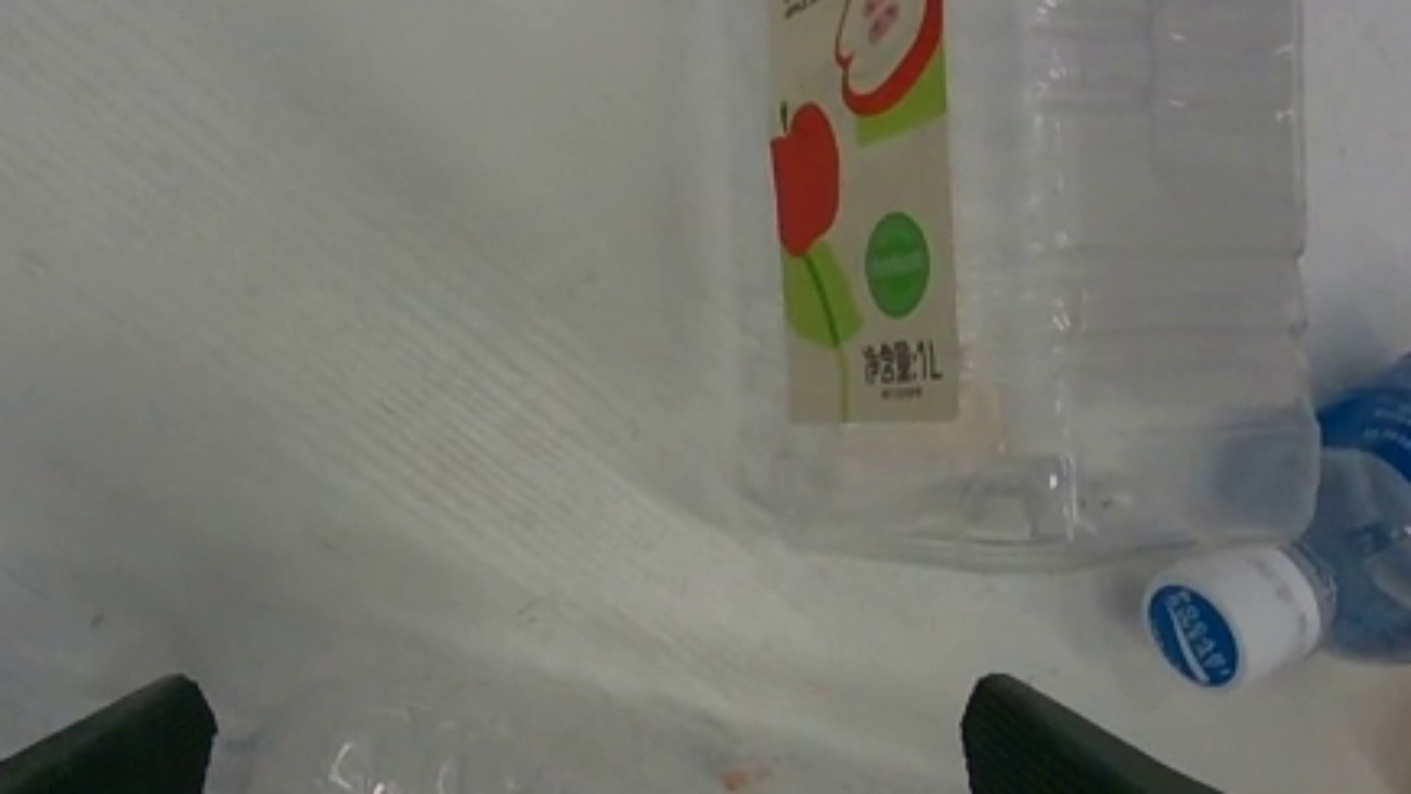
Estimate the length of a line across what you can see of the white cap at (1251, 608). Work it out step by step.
Actual size ≈ 3.4 cm
Edge pixels: (1154, 641), (1314, 588)
Size in pixels = √((1314 − 1154)² + (641 − 588)²) = 169 px
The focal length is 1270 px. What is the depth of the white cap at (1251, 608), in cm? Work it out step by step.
Depth = focal length × actual size ÷ size in pixels = 1270 × 3.4 ÷ 169 = 25.6 cm
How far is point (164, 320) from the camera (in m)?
0.219
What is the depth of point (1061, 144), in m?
0.195
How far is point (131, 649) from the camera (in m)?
0.223
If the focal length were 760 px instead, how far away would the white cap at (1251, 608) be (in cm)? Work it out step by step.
Depth = focal length × actual size ÷ size in pixels = 760 × 3.4 ÷ 169 = 15.3 cm
